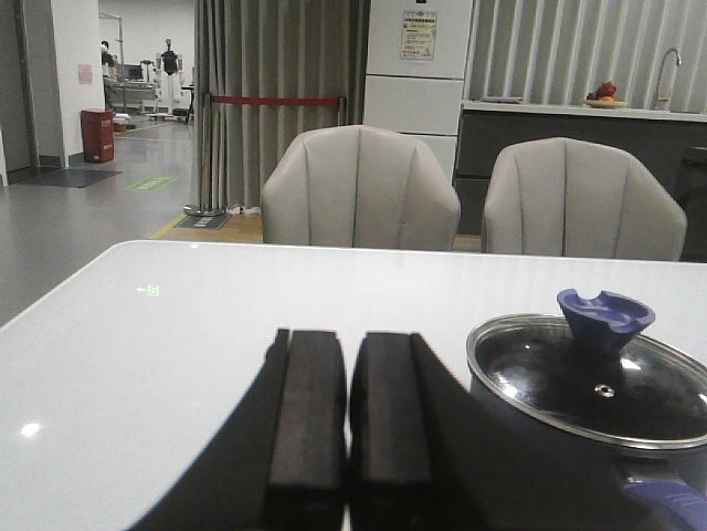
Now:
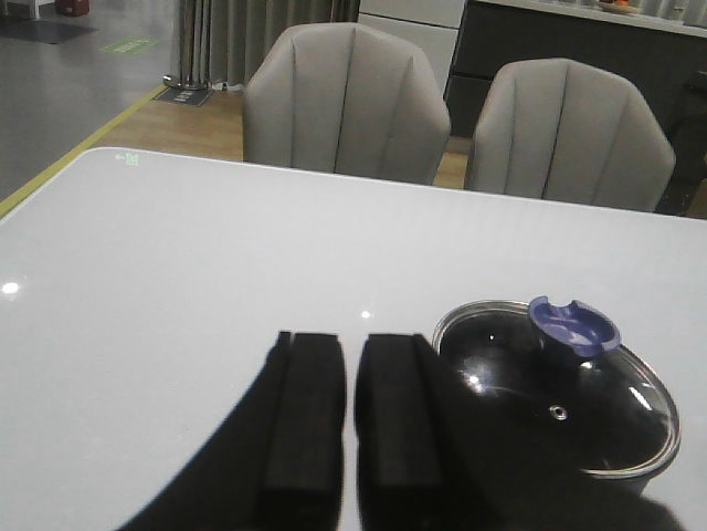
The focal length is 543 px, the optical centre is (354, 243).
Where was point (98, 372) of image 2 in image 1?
[131, 420]
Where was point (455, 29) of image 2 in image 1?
[454, 136]
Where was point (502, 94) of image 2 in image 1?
[505, 172]
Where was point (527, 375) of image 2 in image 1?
[567, 364]
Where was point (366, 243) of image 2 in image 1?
[389, 300]
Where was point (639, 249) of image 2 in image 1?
[666, 290]
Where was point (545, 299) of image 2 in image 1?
[573, 291]
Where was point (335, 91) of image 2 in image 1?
[346, 185]
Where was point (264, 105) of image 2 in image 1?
[281, 201]
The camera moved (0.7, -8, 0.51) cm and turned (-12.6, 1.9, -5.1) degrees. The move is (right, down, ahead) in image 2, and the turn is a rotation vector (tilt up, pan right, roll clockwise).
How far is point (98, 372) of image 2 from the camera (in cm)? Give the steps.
In image 1: (131, 420)
Lens distortion: small
With the camera's turn undone = (131, 420) rotated by (12.6, -1.9, 5.1) degrees = (110, 276)
Parallax in y = 276 - 372 = -96 px
Pixels from centre = 276 - 243 = 33 px
Depth = (focal length · move down - pixels from centre · move ahead) / parallax = (543 · (-8) - 33 · 0.51) / (-96) = (-4344 - 16.83) / (-96) = -4360.83 / (-96) = 45.4 cm
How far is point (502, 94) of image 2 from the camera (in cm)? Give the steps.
In image 1: (505, 172)
Lens distortion: small
With the camera's turn undone = (505, 172) rotated by (12.6, -1.9, 5.1) degrees = (504, 60)
Parallax in y = 60 - 94 = -34 px
Pixels from centre = 60 - 243 = -183 px
Depth = (focal length · move down - pixels from centre · move ahead) / parallax = (543 · (-8) - (-183) · 0.51) / (-34) = (-4344 - (-93.33)) / (-34) = -4250.67 / (-34) = 125.0 cm
